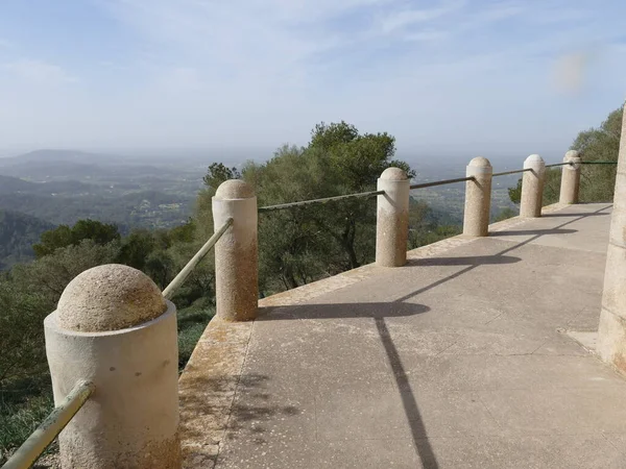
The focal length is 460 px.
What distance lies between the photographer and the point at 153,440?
1.88 m

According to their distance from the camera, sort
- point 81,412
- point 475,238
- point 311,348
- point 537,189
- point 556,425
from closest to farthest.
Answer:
point 81,412, point 556,425, point 311,348, point 475,238, point 537,189

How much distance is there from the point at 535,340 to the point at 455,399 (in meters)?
1.31

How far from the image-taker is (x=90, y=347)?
1.66m

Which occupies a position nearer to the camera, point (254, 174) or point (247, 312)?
point (247, 312)

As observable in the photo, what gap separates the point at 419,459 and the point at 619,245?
221 cm

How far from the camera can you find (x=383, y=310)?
4598mm

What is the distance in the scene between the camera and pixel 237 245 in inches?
167

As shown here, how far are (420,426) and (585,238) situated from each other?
6554 millimetres

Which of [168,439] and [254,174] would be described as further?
[254,174]

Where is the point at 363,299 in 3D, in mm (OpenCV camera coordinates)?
(534, 688, 4902)

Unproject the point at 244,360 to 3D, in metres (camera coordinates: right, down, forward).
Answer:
(-0.52, 0.96, 3.56)

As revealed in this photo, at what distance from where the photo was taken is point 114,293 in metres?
1.77

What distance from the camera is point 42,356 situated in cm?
1897

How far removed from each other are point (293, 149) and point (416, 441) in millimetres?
25273

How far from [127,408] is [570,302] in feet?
14.9

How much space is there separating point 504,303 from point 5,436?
445 centimetres

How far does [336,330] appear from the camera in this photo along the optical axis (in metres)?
4.09

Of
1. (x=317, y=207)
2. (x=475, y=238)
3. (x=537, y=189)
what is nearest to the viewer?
(x=475, y=238)

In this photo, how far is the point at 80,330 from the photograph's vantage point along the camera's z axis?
1709mm

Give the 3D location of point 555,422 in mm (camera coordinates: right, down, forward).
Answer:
(1444, 1121, 2764)

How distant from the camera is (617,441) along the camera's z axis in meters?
2.59

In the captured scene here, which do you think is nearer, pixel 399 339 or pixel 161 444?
pixel 161 444
